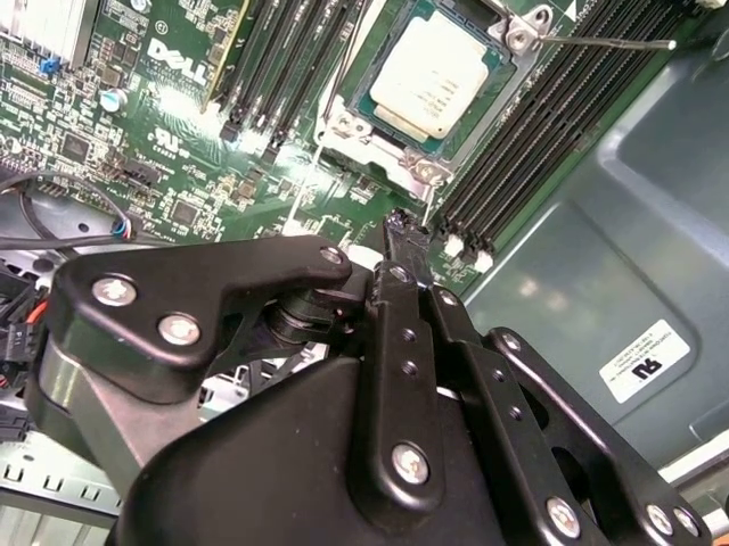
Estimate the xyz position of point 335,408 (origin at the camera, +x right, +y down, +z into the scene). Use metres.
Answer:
(-0.005, 0.023, 0.076)

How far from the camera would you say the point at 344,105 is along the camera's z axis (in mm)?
208

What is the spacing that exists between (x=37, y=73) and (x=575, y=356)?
26.4 cm

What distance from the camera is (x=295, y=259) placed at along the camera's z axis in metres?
0.11

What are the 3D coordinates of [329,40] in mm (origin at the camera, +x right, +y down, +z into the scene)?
(-14, -100, 194)

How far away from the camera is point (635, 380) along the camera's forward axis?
0.16 meters

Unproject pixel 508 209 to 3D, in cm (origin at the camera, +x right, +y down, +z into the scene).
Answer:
(7.7, -3.2, 24.0)

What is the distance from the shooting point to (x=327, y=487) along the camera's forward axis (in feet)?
0.20

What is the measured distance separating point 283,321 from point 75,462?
0.630ft

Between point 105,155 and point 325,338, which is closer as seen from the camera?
point 325,338

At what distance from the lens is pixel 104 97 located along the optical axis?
0.650ft

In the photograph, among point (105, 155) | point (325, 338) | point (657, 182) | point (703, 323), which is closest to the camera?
point (325, 338)

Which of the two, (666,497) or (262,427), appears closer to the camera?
(262,427)

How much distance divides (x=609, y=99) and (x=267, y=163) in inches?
6.61

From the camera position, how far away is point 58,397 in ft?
0.23

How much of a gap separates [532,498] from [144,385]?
60 millimetres

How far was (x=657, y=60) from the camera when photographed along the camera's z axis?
8.01 inches

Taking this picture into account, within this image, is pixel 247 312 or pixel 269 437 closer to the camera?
pixel 269 437

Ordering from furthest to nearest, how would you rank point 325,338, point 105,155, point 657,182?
point 105,155 → point 657,182 → point 325,338

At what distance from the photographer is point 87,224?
257mm

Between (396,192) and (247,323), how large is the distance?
0.15m

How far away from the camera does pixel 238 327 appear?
3.83 inches

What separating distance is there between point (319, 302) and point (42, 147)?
0.638ft
